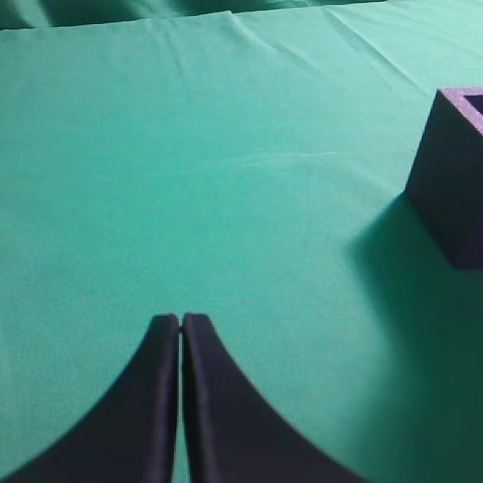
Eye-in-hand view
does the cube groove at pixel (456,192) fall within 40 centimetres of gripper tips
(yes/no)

yes

